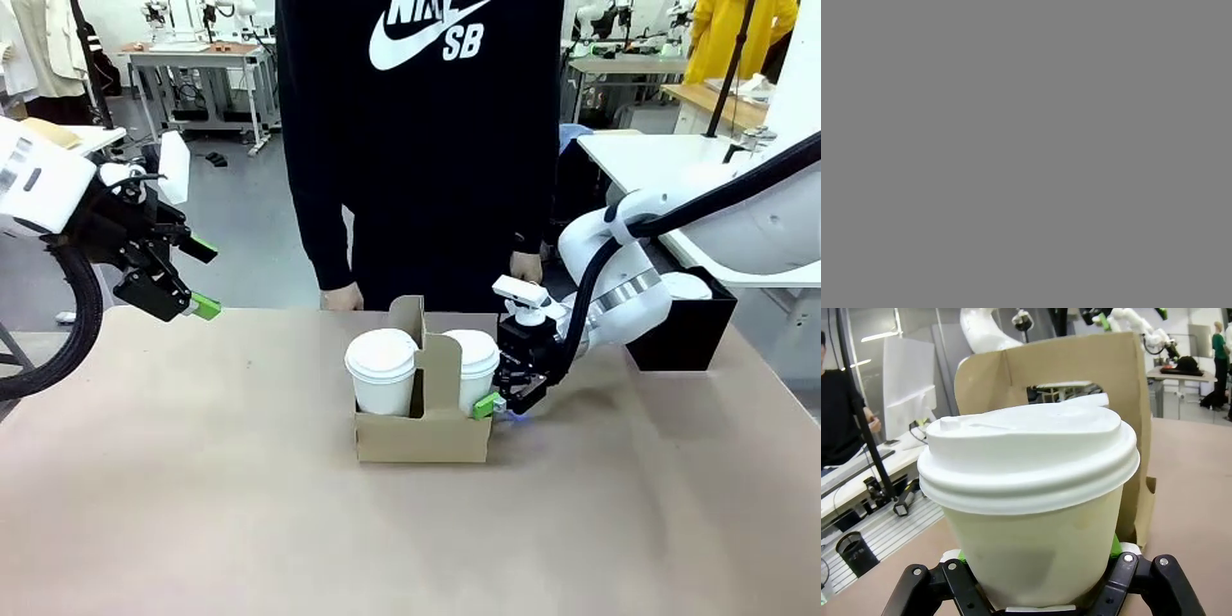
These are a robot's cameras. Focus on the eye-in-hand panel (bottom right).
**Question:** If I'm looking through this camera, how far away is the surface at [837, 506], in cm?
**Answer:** 59.5 centimetres from the camera.

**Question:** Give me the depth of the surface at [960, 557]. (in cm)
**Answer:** 10.6 centimetres.

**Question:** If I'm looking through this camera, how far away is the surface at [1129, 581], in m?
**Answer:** Roughly 0.082 metres.

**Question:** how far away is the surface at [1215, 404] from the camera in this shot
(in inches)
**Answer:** Looks like 121.5 inches.

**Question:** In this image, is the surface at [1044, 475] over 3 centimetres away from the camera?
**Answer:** Yes

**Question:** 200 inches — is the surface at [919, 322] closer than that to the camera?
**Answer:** Yes

